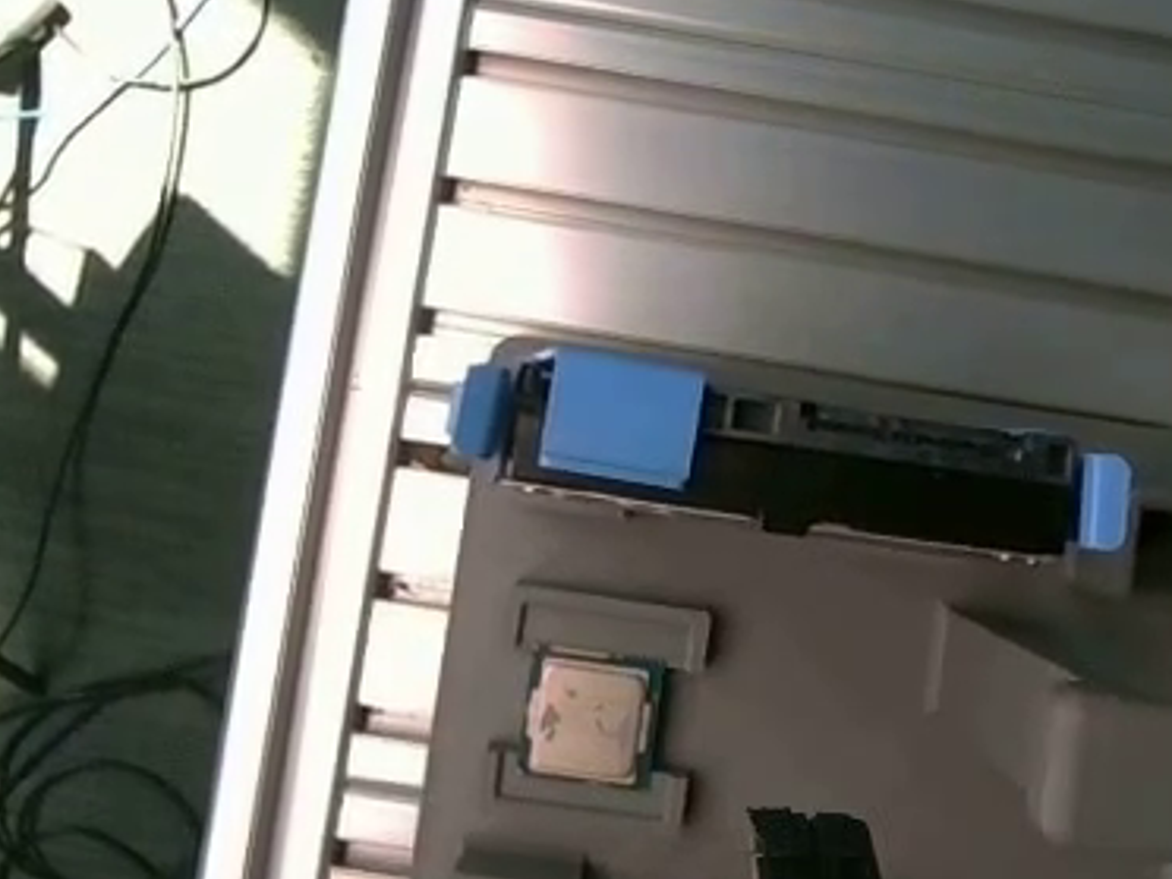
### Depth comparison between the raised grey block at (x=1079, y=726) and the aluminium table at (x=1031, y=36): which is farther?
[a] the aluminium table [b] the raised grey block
a

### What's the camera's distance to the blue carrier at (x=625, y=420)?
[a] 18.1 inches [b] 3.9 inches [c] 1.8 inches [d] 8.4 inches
d

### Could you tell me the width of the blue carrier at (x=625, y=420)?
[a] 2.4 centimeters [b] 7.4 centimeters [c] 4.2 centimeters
a

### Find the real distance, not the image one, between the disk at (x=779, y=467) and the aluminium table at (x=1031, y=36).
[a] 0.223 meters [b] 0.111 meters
a

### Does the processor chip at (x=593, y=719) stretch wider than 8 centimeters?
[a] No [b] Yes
a

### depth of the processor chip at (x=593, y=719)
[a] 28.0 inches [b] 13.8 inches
b

